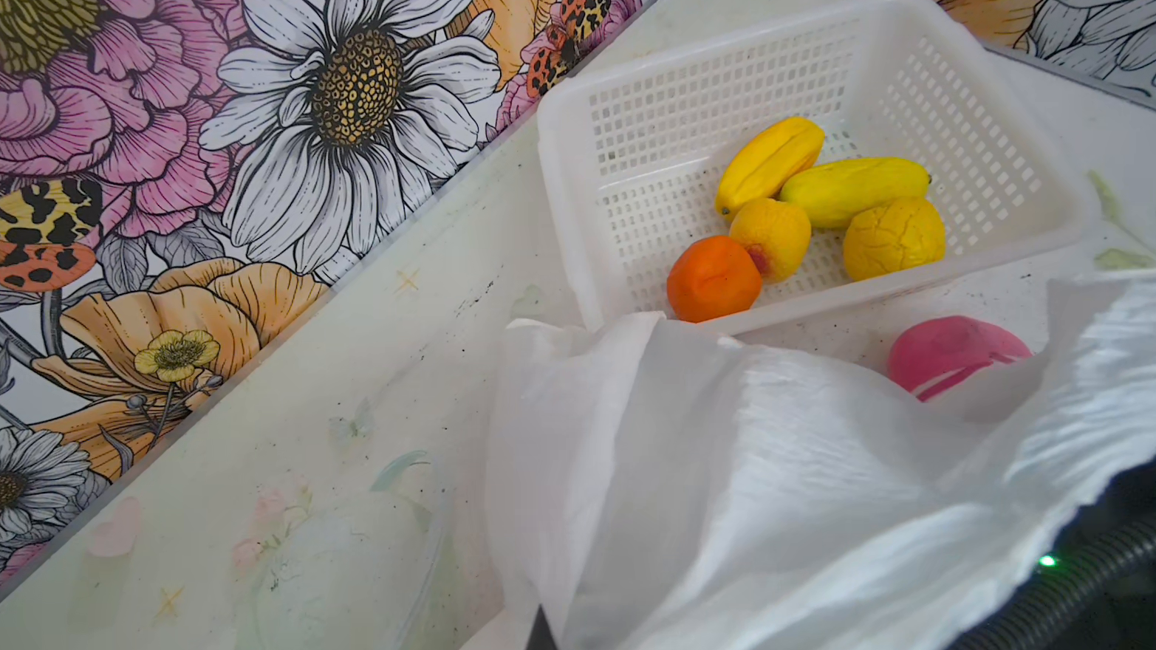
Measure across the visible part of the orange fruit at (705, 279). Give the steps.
Actual span: about 7.0 cm
Opposite edges: (667, 289), (756, 266)
Apparent span = sqrt((756 - 667)^2 + (289 - 266)^2) = 92 px
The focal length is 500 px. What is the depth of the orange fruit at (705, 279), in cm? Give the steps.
Distance from the camera = focal length * actual span / apparent span = 500 * 7.0 / 92 = 38.0 cm
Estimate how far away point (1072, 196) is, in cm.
33.6
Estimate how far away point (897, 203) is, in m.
0.396
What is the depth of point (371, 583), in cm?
40.2
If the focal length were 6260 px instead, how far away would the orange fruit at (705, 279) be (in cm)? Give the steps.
Distance from the camera = focal length * actual span / apparent span = 6260 * 7.0 / 92 = 476.3 cm
